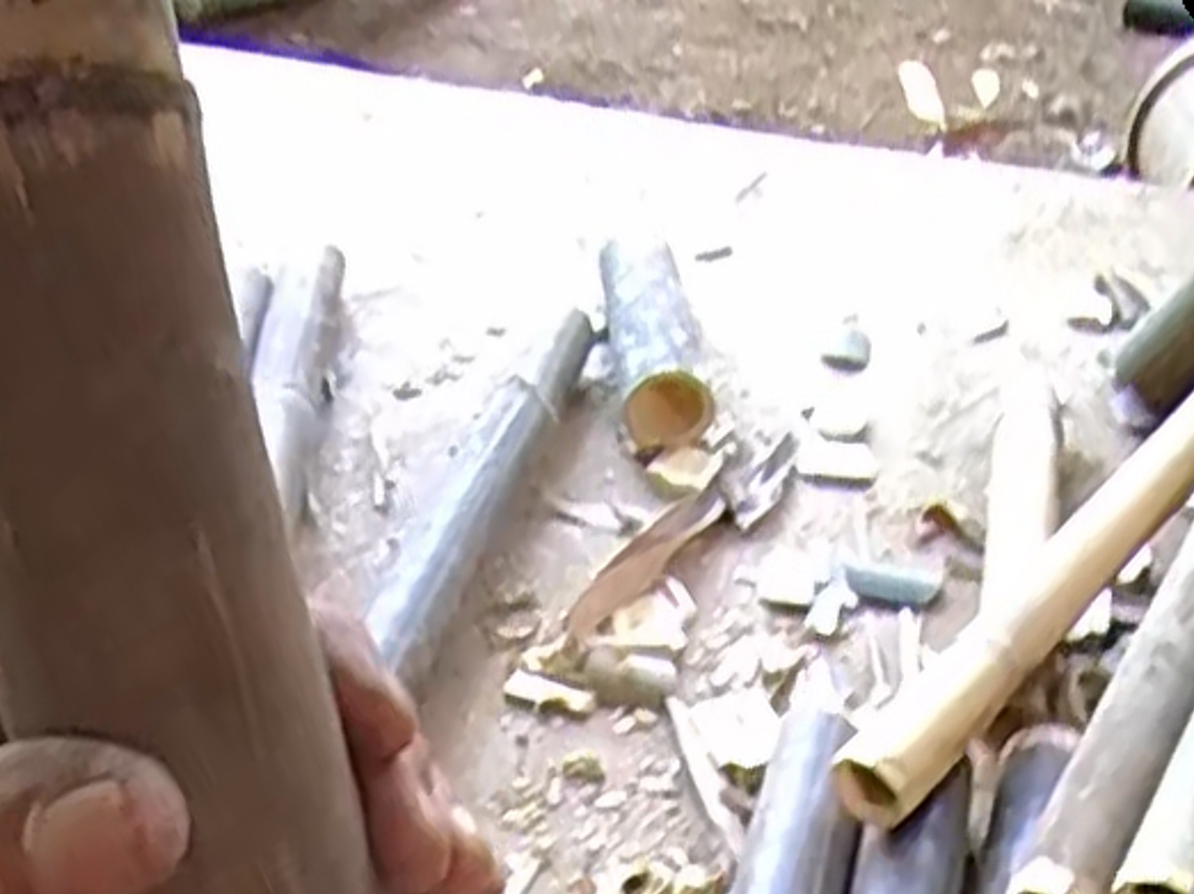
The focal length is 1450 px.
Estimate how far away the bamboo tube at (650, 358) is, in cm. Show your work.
Edges: (635, 237), (674, 447)
Actual span ≈ 18.0 cm
Span in the image = √((674 - 635)² + (447 - 237)²) = 214 px
Depth = focal length × actual span / span in the image = 1450 × 18.0 / 214 = 122.0 cm
